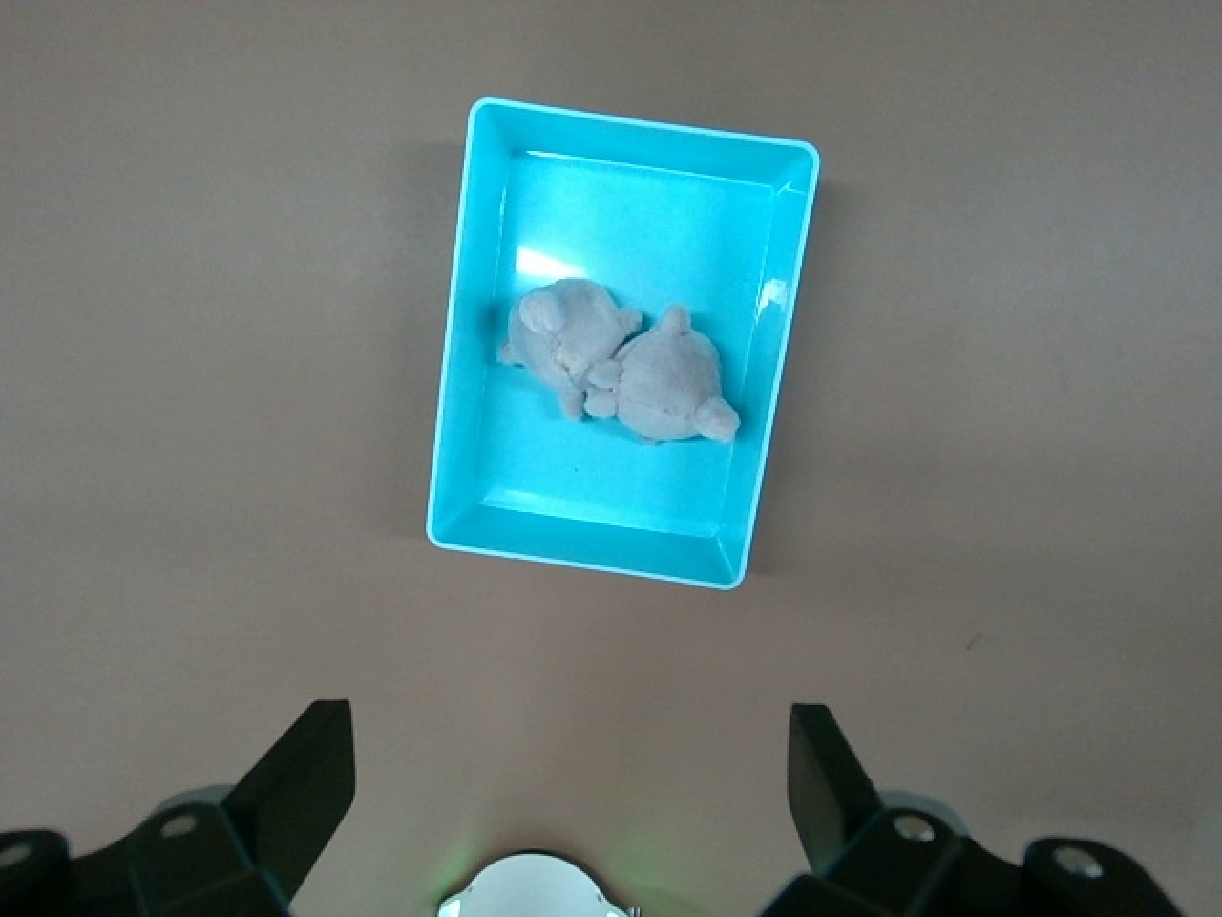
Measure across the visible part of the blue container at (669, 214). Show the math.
Actual size ≈ 32.2 cm
Edge pixels: (585, 565), (646, 122)
Size in pixels = √((646 − 585)² + (565 − 122)²) = 447 px
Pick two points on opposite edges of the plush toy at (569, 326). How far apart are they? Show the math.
Actual size ≈ 8.5 cm
Edge pixels: (536, 377), (597, 285)
Size in pixels = √((597 − 536)² + (377 − 285)²) = 110 px
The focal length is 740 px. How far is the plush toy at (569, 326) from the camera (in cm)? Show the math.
Depth = focal length × actual size / size in pixels = 740 × 8.5 / 110 = 57.2 cm
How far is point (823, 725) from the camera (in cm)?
14.0
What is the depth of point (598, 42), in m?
0.581
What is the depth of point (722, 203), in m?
0.602
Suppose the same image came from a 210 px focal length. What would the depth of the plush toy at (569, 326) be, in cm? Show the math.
Depth = focal length × actual size / size in pixels = 210 × 8.5 / 110 = 16.2 cm
